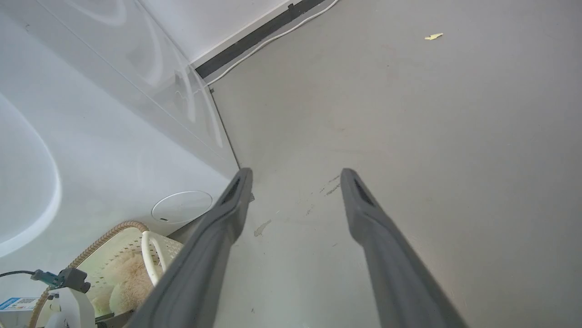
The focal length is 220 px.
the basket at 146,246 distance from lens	13 inches
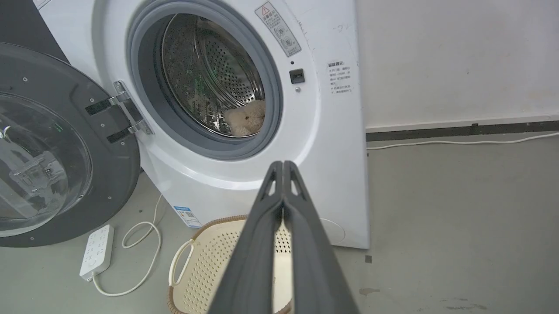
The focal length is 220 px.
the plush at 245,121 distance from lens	25 inches
